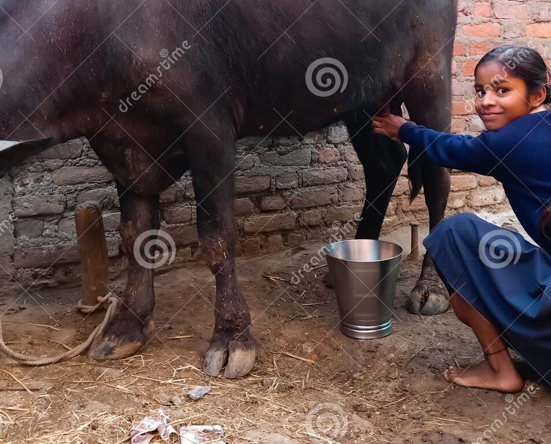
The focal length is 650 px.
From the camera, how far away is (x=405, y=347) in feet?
11.5

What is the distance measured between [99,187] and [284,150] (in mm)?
1434

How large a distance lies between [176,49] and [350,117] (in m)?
1.63

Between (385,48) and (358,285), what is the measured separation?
1.38m

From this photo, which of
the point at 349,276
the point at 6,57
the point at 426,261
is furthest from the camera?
the point at 426,261

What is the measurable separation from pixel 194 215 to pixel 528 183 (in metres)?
2.47

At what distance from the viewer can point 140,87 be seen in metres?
2.88

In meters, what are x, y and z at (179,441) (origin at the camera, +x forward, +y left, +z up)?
(2.55, 0.37, -0.84)

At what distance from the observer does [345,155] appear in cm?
523

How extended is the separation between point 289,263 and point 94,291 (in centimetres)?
153

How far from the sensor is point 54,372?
314 centimetres

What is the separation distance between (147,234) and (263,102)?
0.92m

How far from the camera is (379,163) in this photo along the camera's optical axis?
14.6 feet

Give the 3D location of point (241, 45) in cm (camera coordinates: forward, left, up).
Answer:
(311, 17, 85)

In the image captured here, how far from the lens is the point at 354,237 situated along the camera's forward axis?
16.6 feet

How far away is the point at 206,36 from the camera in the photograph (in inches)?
117

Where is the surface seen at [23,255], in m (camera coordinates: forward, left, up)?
(4.09, 1.60, -0.21)

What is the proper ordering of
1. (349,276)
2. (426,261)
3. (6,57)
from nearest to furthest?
1. (6,57)
2. (349,276)
3. (426,261)

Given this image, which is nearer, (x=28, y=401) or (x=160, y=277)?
(x=28, y=401)

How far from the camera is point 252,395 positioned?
9.72ft

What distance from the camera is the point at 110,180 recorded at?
4286 mm

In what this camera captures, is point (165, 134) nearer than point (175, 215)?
Yes

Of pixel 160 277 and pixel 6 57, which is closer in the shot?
pixel 6 57
